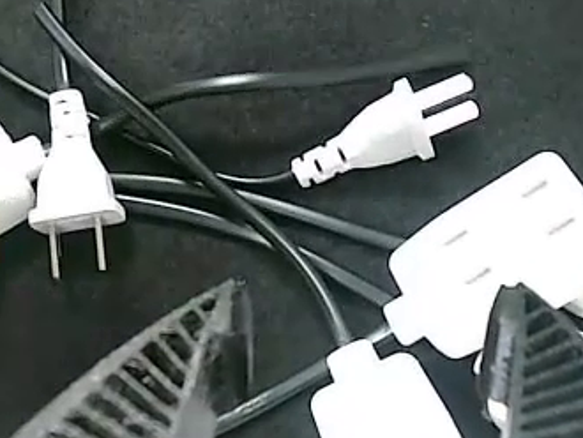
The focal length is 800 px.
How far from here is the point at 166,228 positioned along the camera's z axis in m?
0.22

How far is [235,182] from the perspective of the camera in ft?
0.74

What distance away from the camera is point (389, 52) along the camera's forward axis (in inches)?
9.37

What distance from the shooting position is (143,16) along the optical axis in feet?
0.81

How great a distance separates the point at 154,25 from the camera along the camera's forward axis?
245 mm

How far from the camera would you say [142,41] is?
244 millimetres

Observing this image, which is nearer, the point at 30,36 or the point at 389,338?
the point at 389,338

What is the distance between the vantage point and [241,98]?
23.5 cm

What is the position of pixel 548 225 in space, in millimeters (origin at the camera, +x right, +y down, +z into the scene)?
(59, 1, 183)

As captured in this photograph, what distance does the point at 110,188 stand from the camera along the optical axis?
8.47 inches

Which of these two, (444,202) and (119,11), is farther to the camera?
(119,11)

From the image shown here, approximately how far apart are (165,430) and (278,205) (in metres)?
0.12

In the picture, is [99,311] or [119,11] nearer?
[99,311]

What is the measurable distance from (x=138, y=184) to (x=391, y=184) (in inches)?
2.78

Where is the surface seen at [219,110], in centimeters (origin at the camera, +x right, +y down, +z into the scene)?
(-2.1, -3.2, 23.4)

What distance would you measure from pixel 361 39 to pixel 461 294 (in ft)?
0.30

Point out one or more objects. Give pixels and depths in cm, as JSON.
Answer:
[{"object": "loose plug", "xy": [391, 124], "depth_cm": 21.3}]

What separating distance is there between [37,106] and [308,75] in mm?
80
